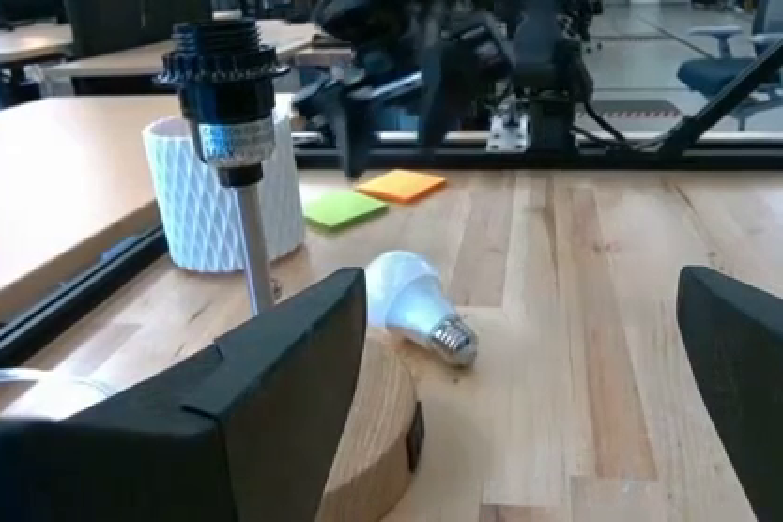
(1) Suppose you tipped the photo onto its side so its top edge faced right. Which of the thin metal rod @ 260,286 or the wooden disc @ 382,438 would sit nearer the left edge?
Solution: The wooden disc.
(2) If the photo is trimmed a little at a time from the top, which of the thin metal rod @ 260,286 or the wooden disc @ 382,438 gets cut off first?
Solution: The thin metal rod.
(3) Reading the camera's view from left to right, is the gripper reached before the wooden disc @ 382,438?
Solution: No.
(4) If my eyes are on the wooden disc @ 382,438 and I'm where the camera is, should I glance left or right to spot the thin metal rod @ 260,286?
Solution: Left.
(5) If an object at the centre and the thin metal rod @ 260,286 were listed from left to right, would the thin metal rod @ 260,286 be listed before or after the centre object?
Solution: Before.
